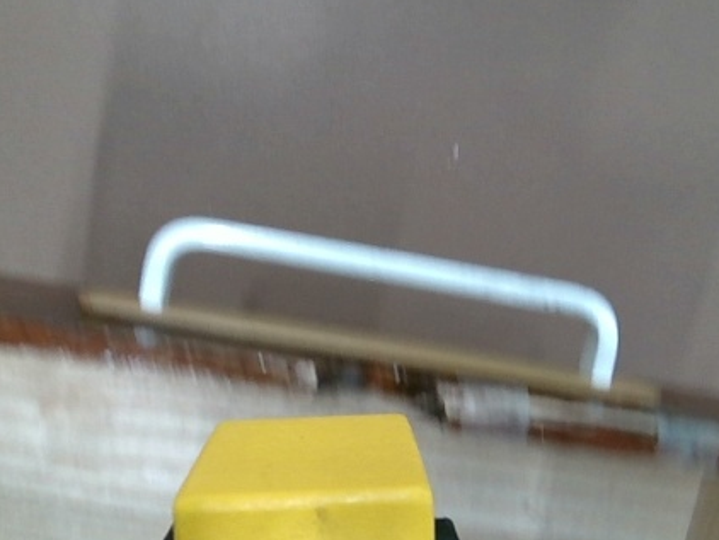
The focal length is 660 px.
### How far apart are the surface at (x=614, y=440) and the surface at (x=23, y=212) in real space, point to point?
The distance is about 31.2cm.

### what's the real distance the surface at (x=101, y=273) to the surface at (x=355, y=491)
Somewhere around 27.4cm.

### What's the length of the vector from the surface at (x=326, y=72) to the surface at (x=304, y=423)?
~23.8cm

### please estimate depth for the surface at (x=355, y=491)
12.8cm or so.

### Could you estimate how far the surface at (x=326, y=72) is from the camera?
The surface at (x=326, y=72) sits about 35.6cm away.

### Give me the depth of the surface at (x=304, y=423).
It's roughly 16.6cm from the lens.

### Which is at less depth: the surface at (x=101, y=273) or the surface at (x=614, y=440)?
The surface at (x=614, y=440), by the look of it.

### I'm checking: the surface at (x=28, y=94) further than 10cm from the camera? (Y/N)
Y

